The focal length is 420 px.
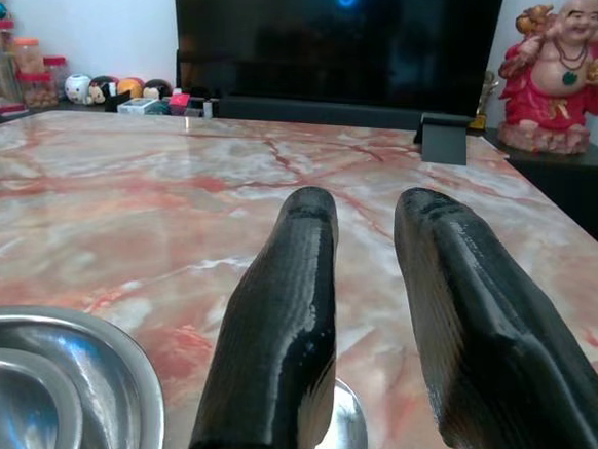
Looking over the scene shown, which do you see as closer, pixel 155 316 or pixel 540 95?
pixel 155 316

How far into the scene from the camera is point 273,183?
513mm

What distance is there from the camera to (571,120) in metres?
1.321

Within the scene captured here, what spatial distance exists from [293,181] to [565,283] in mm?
309

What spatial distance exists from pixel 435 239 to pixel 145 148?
0.629 meters

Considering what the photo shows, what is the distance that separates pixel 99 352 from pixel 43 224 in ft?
0.850

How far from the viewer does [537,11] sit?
1286 millimetres

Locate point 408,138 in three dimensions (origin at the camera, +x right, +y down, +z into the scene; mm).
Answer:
(200, -158, 758)

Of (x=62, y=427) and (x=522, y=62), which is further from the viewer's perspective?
(x=522, y=62)

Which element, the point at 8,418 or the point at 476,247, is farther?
the point at 8,418

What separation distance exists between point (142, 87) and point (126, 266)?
5.079 feet

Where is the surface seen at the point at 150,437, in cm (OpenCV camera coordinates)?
(-5.4, 7.7, 15.0)

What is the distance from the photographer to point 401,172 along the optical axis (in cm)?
57.6

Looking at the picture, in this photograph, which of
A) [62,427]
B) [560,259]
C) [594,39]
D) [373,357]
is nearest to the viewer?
[62,427]

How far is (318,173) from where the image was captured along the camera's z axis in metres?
0.556

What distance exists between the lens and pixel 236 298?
0.069m

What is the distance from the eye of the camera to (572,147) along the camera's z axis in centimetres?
132.8

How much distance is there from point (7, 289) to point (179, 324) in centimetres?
13.6

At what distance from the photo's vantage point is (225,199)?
46.1 centimetres

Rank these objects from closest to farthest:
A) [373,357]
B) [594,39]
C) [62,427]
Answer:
1. [62,427]
2. [373,357]
3. [594,39]

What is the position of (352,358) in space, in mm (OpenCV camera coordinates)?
(33, 81, 251)

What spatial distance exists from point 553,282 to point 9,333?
0.371 m

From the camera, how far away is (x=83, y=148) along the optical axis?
2.049 feet
